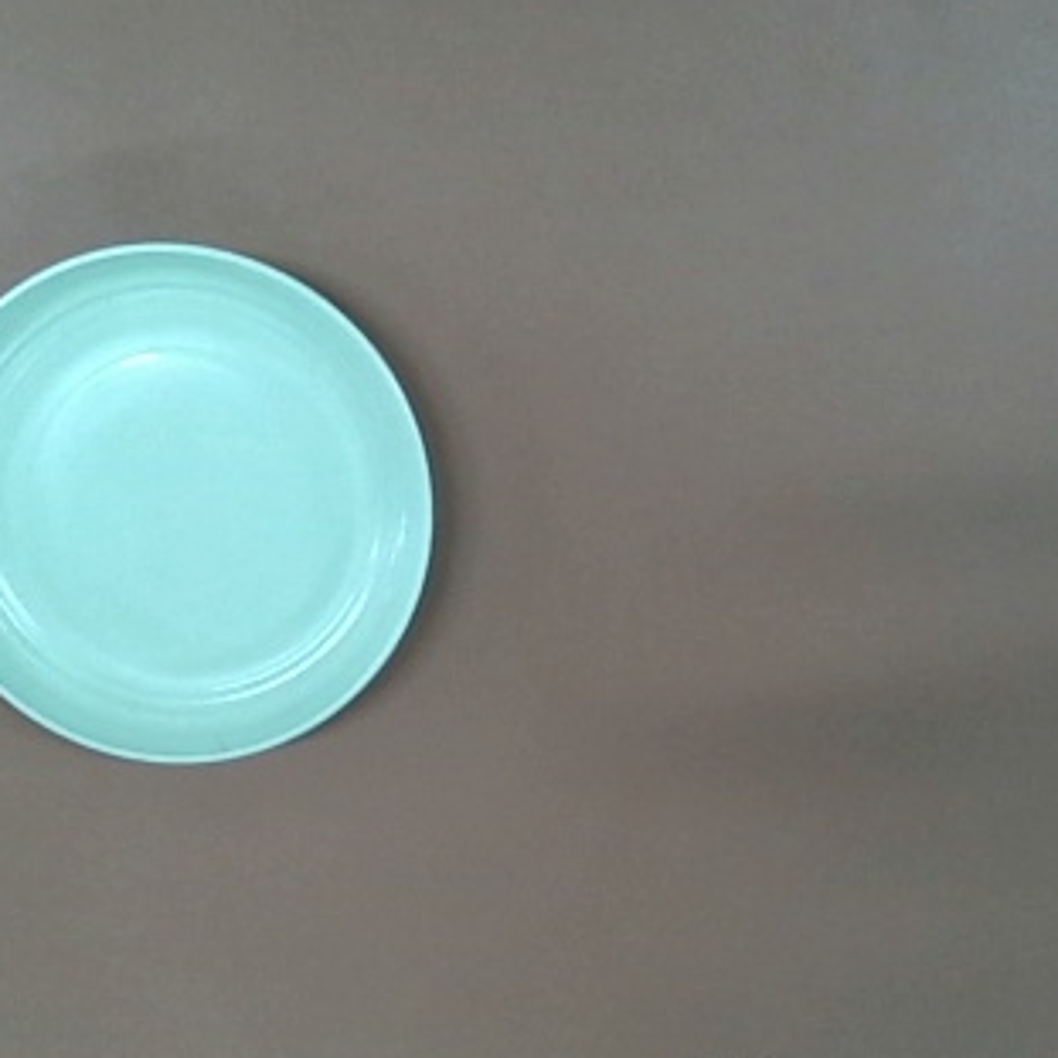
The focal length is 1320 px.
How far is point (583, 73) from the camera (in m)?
0.482
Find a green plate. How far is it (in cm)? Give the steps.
Location: (171, 505)
Endpoints: (170, 246), (170, 763)
Apparent size = 763 − 246 = 517 px
Actual size ≈ 19.9 cm
Distance = focal length × actual size ÷ apparent size = 1320 × 19.9 ÷ 517 = 50.8 cm
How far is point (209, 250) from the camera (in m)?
0.476
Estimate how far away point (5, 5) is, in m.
0.480
